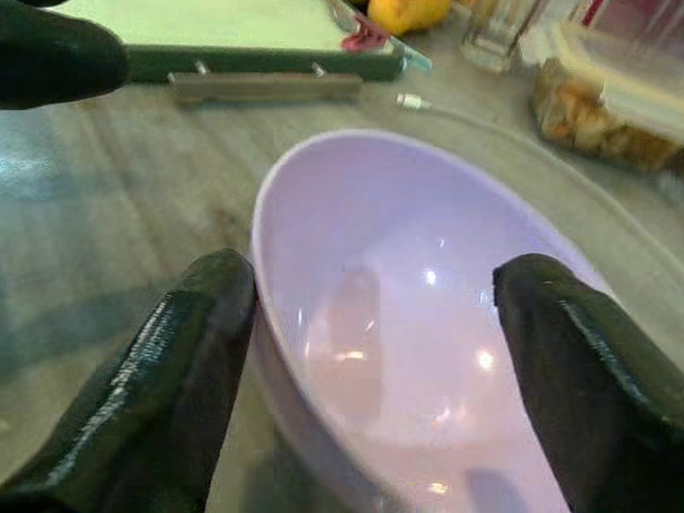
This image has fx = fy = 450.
The spot at pixel (552, 69) is how far from the spot at pixel (65, 266)? [mm] Reply in plain English. Answer: 364 millimetres
What's the depth to the spot at pixel (355, 102)? [mm] Reply in plain English. Answer: The spot at pixel (355, 102) sits about 330 millimetres away.
Estimate how far from the lens the spot at pixel (389, 489) is. [mm] Reply in plain English. Answer: 82 millimetres.
Range to the spot at pixel (65, 266)? [mm] Reply in plain English. Answer: That's 175 millimetres.
I wonder if the spot at pixel (300, 381) is further away from the camera than the spot at pixel (194, 69). Answer: no
